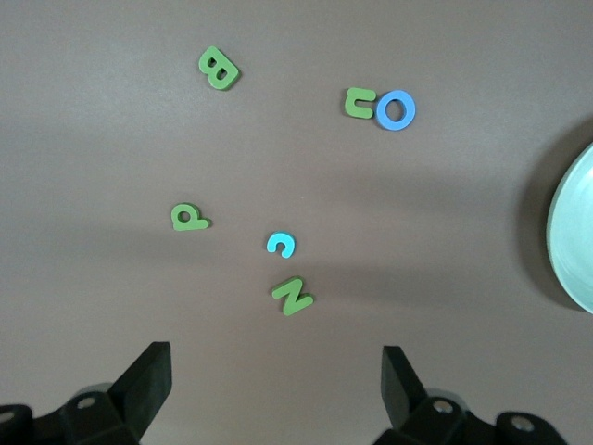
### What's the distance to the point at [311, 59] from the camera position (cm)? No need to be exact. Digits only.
30

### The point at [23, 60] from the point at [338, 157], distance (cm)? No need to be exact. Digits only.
28

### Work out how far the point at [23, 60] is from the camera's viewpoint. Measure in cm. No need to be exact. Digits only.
30

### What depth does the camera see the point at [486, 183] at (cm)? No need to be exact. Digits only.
33

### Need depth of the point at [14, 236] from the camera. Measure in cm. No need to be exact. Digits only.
34

